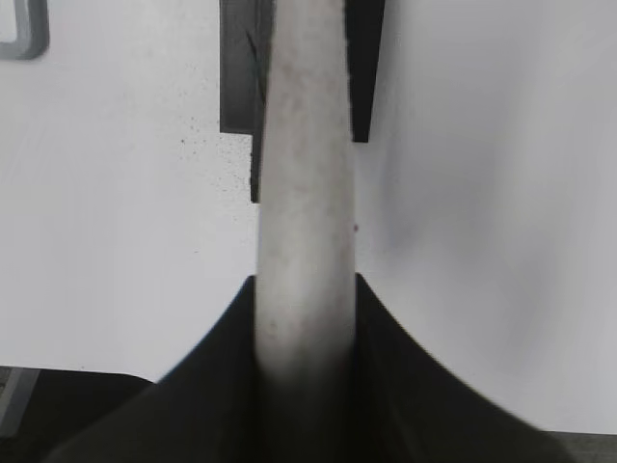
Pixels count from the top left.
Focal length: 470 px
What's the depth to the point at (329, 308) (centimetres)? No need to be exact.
approx. 8 centimetres
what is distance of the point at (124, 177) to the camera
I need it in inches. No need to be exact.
approx. 10 inches
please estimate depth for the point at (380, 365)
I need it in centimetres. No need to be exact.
approx. 8 centimetres
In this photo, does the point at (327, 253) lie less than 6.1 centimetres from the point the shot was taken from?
no
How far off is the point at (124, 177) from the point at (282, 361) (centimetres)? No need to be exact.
approx. 21 centimetres
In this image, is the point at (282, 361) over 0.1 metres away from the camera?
no
